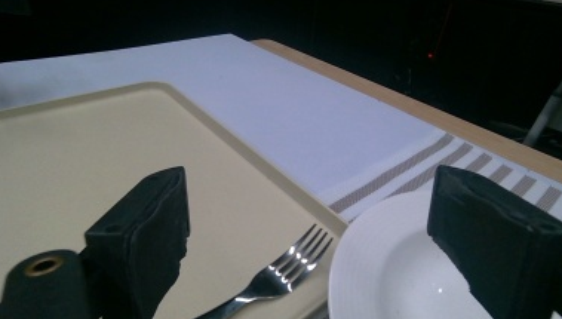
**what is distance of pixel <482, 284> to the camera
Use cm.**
about 7.5 cm

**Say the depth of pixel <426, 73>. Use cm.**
about 199.9 cm

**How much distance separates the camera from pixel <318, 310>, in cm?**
about 19.5 cm

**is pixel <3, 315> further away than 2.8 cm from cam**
yes

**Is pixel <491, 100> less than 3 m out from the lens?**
yes

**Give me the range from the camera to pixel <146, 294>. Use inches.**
about 2.6 in

